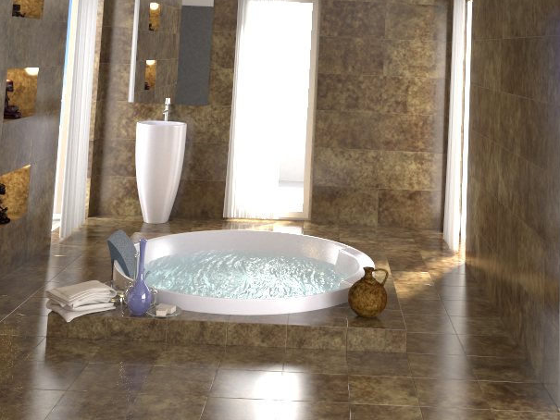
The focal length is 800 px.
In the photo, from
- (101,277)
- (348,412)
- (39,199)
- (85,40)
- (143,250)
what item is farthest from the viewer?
(85,40)

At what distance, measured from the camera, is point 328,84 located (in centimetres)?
775

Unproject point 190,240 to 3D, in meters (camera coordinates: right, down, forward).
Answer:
(-0.68, 0.21, 6.50)

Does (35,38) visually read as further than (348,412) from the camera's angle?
Yes

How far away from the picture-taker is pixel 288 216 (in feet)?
26.6

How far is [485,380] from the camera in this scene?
4494 mm

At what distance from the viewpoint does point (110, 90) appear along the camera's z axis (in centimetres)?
788

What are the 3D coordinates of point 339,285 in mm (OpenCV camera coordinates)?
(406, 485, 5777)

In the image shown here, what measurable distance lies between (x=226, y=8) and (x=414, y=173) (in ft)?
7.93

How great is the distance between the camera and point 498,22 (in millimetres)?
5365

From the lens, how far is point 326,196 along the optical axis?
795 cm

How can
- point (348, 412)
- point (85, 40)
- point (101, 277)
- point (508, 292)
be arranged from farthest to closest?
point (85, 40) > point (101, 277) > point (508, 292) > point (348, 412)

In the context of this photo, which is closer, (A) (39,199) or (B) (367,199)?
(A) (39,199)

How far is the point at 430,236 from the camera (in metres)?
7.64

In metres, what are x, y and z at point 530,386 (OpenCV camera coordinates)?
(1.28, 0.87, 4.44)

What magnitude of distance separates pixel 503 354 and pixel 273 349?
129 centimetres

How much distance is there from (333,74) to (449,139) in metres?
1.29

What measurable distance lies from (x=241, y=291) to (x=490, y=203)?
1.80 m

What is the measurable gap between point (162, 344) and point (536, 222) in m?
2.16

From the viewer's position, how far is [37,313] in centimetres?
531

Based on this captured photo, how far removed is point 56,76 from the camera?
6.49m

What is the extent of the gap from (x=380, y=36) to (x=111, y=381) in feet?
14.5

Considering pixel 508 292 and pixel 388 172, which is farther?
pixel 388 172
